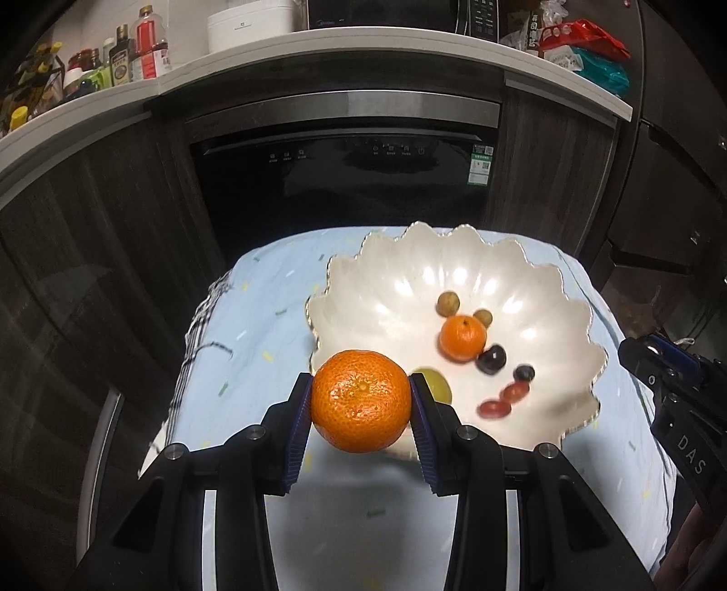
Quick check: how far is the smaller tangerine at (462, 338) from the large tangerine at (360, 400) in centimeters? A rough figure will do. 17 centimetres.
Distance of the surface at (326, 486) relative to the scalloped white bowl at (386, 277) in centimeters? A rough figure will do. 22 centimetres.
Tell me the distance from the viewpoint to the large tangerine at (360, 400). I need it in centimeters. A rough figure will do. 10 centimetres.
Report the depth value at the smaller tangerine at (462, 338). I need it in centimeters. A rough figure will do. 24 centimetres.
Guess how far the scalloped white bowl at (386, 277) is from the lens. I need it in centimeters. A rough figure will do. 31 centimetres.
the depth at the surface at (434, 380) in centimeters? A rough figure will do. 20 centimetres.
